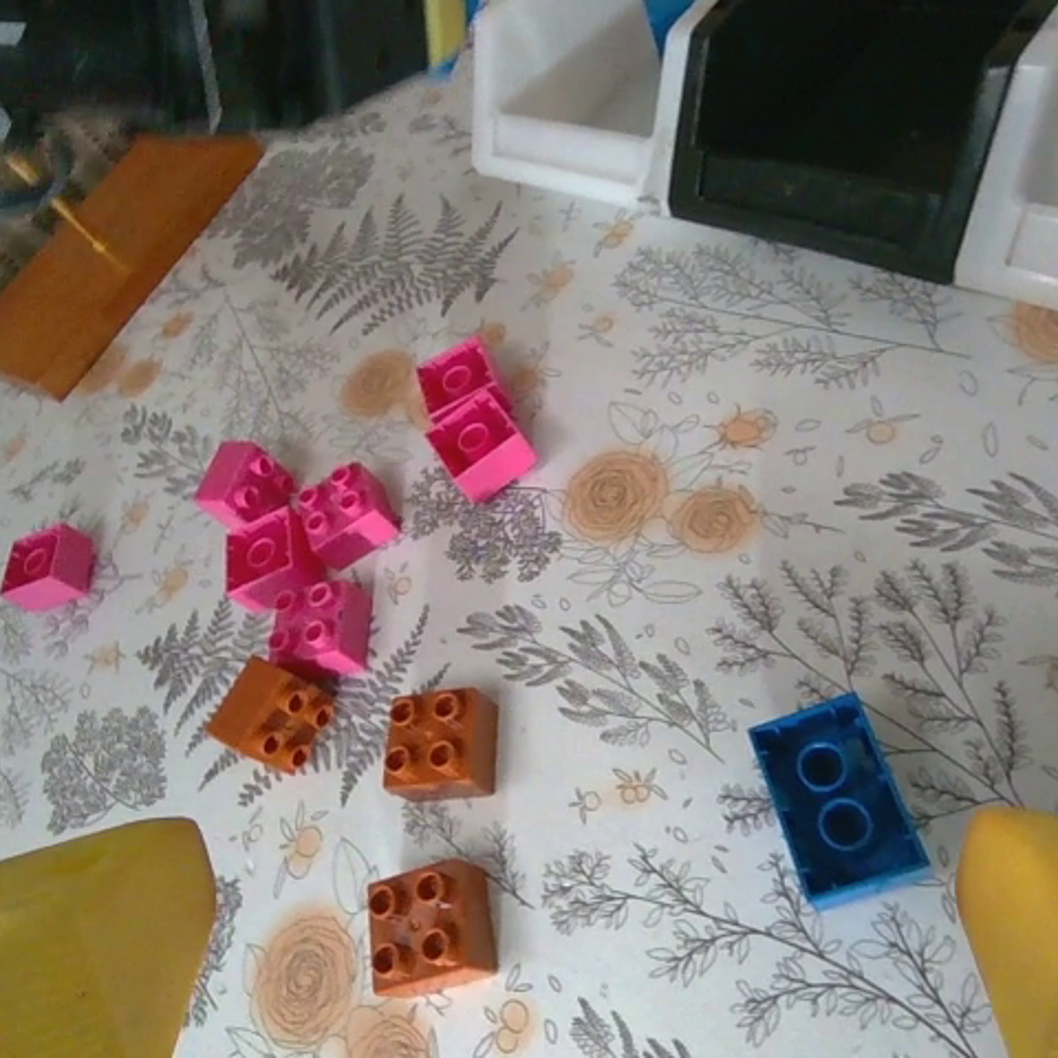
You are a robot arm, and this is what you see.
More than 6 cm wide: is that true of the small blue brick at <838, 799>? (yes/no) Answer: No
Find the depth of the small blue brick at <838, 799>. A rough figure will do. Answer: Approximately 22 cm
